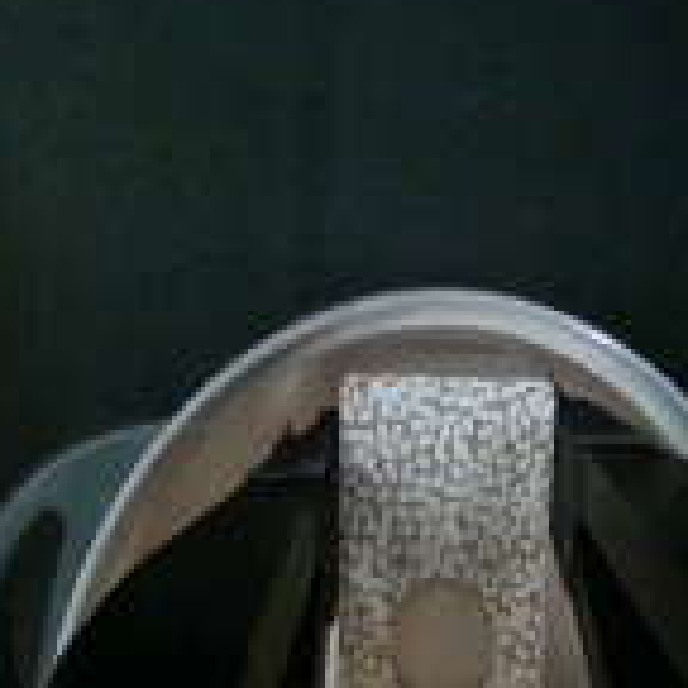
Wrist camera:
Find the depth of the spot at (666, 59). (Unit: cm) 14.5cm
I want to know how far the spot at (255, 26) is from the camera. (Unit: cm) 15.4cm
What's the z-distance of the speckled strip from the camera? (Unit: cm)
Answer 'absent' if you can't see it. 12.4cm
